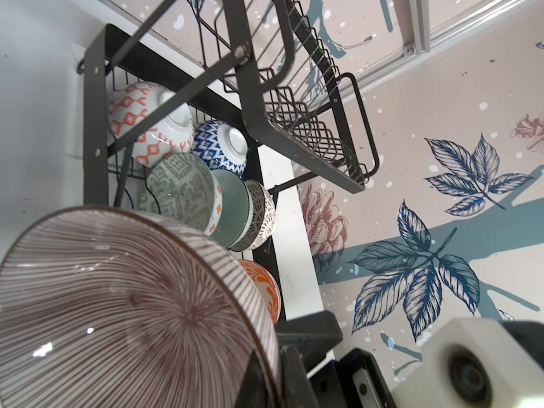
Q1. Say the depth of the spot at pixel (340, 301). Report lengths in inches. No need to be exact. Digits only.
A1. 30

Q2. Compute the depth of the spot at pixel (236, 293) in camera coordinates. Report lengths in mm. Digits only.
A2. 73

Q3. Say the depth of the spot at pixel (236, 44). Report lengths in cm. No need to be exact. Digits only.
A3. 19

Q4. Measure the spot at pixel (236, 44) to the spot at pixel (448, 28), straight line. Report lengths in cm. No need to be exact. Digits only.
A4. 70

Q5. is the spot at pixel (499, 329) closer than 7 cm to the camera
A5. No.

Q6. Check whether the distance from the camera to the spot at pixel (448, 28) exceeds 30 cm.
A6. Yes.

